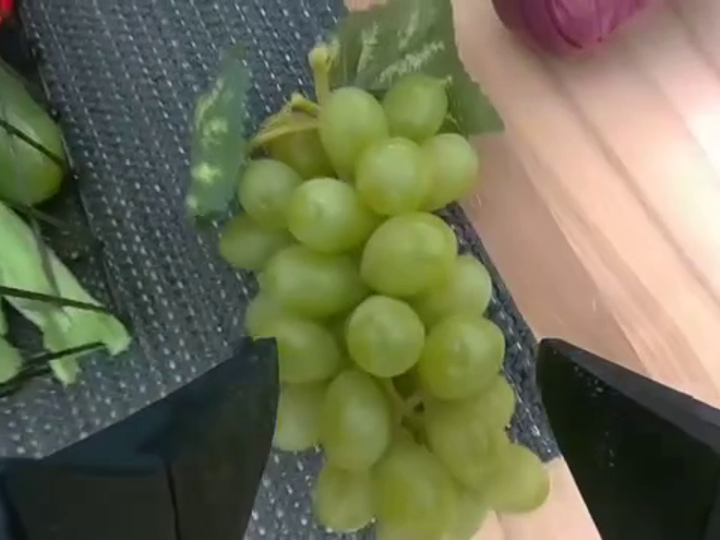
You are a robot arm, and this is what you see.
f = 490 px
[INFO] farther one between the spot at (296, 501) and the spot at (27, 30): spot at (27, 30)
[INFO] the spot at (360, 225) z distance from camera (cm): 11.1
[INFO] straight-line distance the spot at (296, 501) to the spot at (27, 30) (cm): 21.4
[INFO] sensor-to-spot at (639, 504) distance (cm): 7.3
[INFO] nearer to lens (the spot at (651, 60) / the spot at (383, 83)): spot at (383, 83)
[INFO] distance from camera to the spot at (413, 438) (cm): 11.2
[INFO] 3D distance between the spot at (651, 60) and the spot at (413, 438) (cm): 13.3
